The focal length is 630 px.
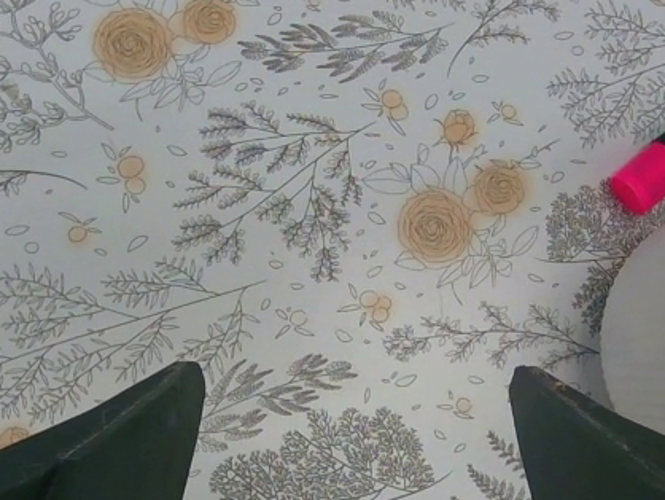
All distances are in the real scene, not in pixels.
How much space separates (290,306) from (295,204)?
52 millimetres

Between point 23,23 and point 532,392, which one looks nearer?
point 532,392

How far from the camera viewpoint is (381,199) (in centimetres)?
32.7

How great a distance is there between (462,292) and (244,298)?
0.111m

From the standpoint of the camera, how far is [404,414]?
307 mm

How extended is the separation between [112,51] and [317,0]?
11.0cm

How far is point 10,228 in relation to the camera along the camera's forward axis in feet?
1.029

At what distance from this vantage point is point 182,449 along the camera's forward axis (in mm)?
134

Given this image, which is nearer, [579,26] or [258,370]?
[258,370]

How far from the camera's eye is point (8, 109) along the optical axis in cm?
32.5

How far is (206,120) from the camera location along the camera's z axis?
1.081ft

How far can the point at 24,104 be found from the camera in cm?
32.6

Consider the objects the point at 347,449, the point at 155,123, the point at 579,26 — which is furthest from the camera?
the point at 579,26

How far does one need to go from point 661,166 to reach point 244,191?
0.711 feet

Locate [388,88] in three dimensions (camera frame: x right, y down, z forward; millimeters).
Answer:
(30, -85, 338)

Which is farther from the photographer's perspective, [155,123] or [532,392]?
[155,123]

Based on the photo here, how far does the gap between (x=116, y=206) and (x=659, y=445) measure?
0.282 metres

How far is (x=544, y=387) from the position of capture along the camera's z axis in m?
0.123

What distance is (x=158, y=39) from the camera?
33.6cm

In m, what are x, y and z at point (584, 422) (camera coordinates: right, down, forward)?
(0.042, 0.029, 0.100)

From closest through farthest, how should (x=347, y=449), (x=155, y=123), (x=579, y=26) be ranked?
(x=347, y=449) < (x=155, y=123) < (x=579, y=26)

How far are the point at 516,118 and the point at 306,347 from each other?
167 millimetres

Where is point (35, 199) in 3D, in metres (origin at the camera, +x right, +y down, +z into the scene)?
(-0.146, -0.024, 0.317)
